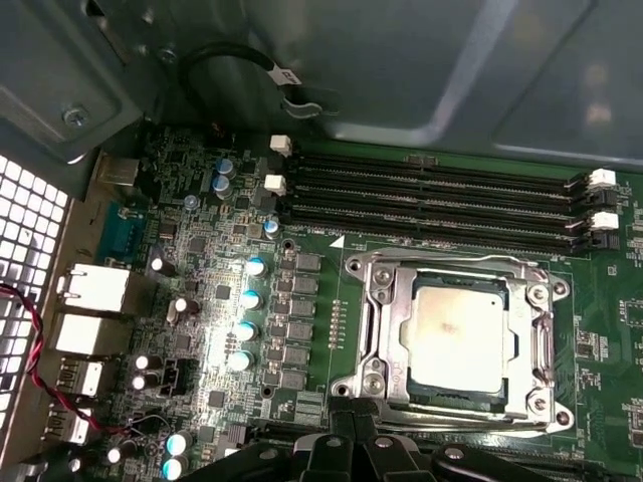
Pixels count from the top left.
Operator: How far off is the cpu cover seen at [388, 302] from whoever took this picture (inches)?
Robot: Its depth is about 7.0 inches.
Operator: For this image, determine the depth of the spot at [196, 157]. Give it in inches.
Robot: 7.9 inches from the camera.
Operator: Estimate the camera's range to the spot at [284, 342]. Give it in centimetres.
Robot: Estimated at 17.5 centimetres.
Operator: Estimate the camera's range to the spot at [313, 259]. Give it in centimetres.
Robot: About 18.0 centimetres from the camera.
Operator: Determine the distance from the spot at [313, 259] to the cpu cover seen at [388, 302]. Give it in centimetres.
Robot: About 3.8 centimetres, straight-line.
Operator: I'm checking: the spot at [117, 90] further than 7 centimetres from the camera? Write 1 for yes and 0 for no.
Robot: 1
